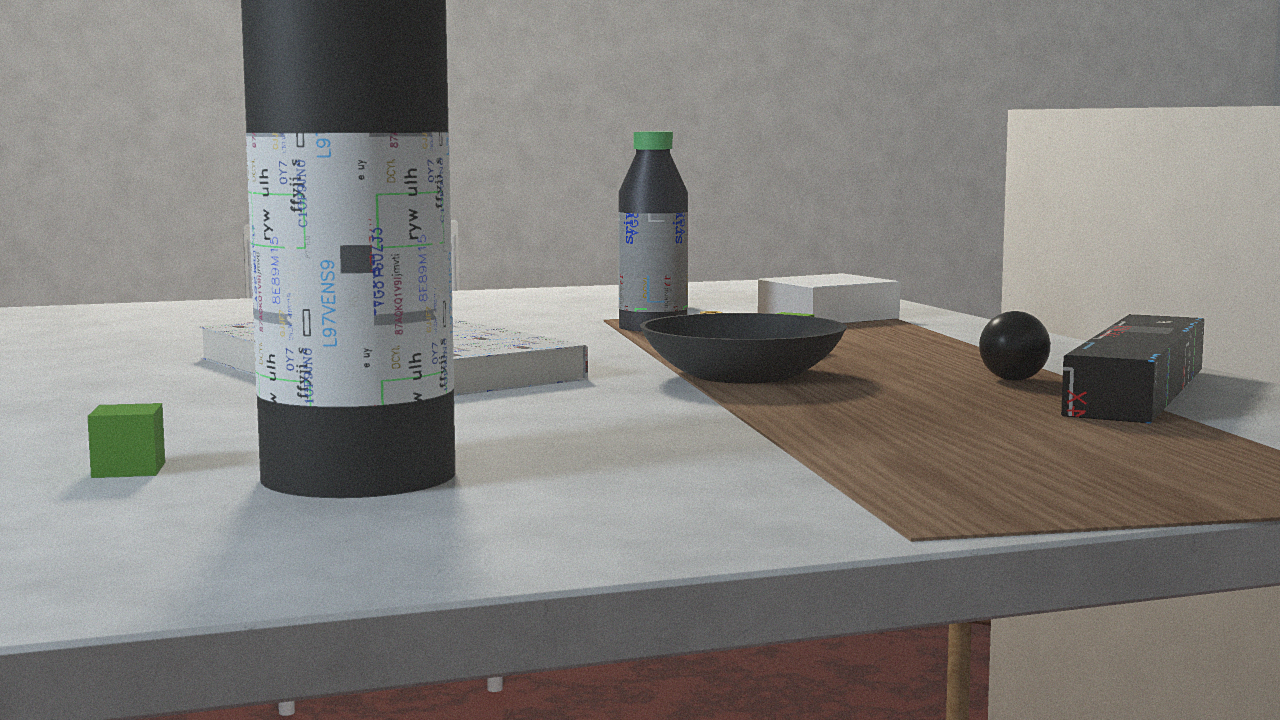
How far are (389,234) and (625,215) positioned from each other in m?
0.535

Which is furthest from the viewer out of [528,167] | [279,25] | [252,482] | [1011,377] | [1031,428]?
[528,167]

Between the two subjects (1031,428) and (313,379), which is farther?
(1031,428)

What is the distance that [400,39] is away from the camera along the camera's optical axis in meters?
0.649

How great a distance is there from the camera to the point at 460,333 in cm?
102.2

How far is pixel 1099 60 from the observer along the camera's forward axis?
4.678 m

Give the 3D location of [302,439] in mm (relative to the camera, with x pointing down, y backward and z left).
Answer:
(34, -667, 145)

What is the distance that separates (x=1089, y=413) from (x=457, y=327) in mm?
428

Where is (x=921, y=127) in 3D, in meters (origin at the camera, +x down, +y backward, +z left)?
(-0.678, -4.533, -0.820)

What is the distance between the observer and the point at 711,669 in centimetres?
300.1

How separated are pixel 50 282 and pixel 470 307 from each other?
2852 mm

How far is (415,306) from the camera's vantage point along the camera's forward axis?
0.669 m

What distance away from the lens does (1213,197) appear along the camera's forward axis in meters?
1.359

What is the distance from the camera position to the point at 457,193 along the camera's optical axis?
13.620 ft

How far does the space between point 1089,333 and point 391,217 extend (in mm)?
1045

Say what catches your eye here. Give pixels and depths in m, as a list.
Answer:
- block (126, 440): 0.706 m

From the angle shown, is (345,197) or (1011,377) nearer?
(345,197)

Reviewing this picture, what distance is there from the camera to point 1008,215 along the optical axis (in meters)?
1.673
